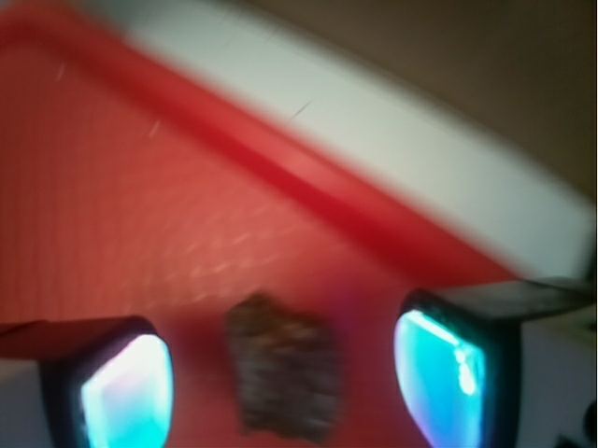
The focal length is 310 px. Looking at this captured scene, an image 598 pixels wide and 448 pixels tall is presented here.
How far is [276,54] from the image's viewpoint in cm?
10.6

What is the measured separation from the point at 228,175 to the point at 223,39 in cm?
5.1

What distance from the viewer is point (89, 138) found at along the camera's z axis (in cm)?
10.6

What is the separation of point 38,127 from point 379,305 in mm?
136

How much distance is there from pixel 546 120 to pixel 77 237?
0.168 m

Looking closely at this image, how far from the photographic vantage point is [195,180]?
0.102m

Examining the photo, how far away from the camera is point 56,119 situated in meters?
0.107

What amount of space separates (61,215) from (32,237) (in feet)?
0.043

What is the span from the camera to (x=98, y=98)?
0.108 m

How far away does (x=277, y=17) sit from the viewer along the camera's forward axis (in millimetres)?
110

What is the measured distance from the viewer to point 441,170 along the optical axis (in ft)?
0.322

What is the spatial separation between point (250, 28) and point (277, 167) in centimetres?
5.5

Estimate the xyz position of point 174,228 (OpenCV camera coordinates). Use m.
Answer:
(-0.036, 0.000, 0.100)

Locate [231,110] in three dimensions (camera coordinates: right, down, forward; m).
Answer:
(-0.017, -0.039, 0.101)

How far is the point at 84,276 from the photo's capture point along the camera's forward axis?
0.098 meters

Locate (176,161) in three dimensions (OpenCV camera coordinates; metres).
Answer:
(-0.036, -0.022, 0.103)

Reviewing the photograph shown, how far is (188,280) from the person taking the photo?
0.097 meters
